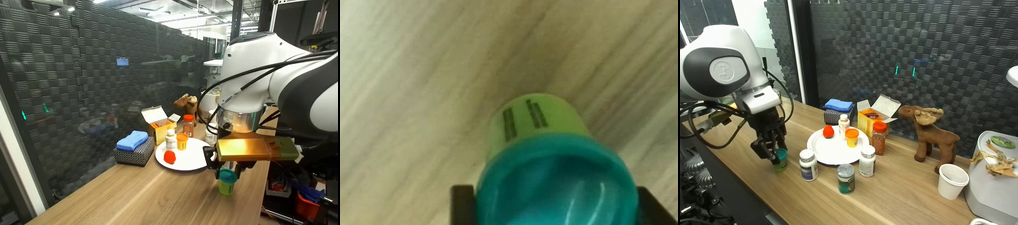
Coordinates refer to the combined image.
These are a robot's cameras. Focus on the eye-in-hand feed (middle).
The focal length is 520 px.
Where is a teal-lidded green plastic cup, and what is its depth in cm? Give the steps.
Position in the image: (557, 194)
Opposite edges: (480, 177), (637, 209)
Apparent span = √((637 - 480)² + (209 - 177)²) = 160 px
True span ≈ 4.7 cm
Depth = focal length × true span / apparent span = 520 × 4.7 / 160 = 15.3 cm
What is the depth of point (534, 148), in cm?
14.6
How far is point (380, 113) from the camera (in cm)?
20.0
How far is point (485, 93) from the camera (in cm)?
19.5
